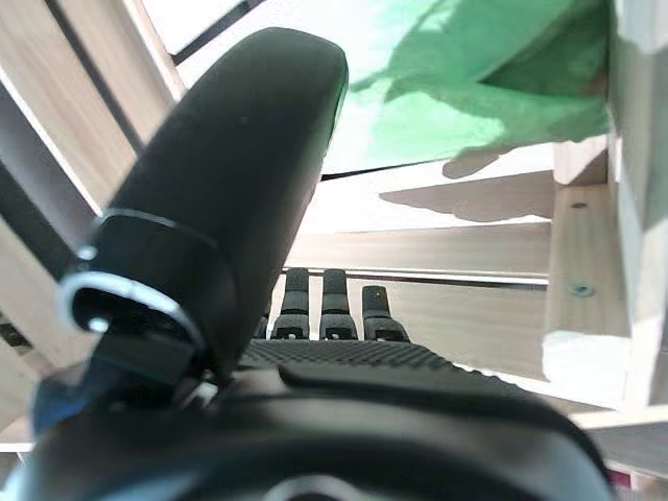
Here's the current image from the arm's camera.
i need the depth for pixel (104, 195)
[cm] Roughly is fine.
Close to 24 cm.
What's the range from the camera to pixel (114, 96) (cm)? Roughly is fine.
It's about 23 cm away.
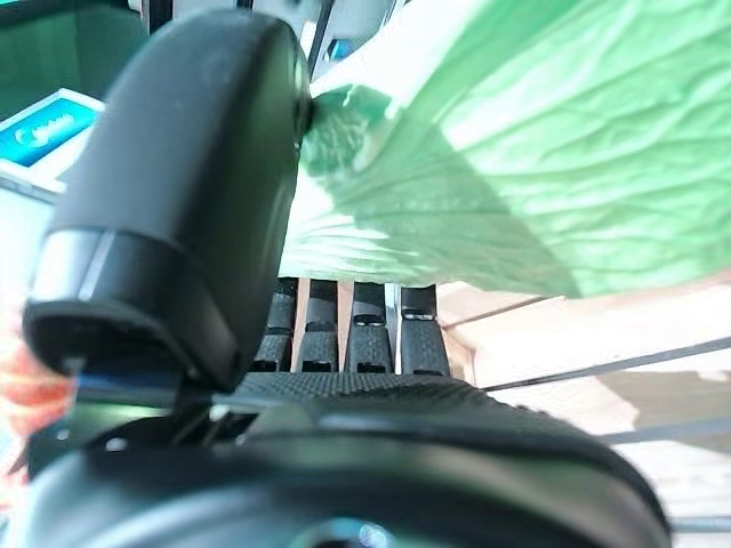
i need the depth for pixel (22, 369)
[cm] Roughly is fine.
Close to 31 cm.
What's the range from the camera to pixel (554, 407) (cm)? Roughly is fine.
It's about 33 cm away.
